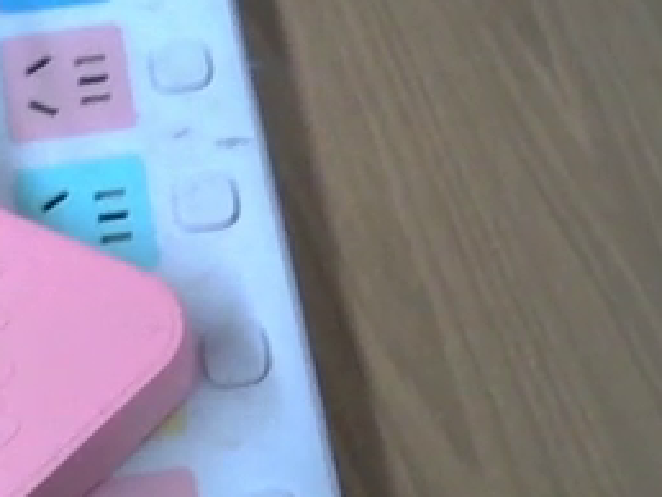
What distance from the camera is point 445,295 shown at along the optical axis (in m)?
0.287

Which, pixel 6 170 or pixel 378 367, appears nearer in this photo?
pixel 6 170

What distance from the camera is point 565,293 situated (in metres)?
0.292

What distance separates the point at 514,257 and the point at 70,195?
0.126 metres

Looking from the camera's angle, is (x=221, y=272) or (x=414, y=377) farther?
(x=414, y=377)

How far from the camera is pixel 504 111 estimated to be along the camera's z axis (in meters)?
0.316

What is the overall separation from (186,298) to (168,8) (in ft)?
0.286

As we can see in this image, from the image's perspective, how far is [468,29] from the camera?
1.076 feet

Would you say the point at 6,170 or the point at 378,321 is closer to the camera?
the point at 6,170

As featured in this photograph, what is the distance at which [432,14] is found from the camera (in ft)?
1.079

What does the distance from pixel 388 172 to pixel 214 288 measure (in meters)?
0.079

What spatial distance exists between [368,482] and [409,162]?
0.319ft

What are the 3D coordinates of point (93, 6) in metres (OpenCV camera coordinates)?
(-0.066, -0.067, 0.278)

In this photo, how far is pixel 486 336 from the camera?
0.283 metres

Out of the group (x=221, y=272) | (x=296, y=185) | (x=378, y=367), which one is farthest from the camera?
(x=296, y=185)

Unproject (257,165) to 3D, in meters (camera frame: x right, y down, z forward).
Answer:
(-0.019, -0.021, 0.262)

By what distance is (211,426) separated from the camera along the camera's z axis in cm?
23.2

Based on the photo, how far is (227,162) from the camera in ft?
0.859

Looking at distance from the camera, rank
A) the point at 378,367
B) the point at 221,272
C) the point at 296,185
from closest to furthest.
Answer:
the point at 221,272 → the point at 378,367 → the point at 296,185

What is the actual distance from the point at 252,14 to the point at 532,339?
0.132 m

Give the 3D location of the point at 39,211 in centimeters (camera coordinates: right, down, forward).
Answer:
(-7.4, -0.9, 25.0)

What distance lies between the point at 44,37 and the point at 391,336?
126mm

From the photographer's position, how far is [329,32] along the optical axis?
1.055 ft
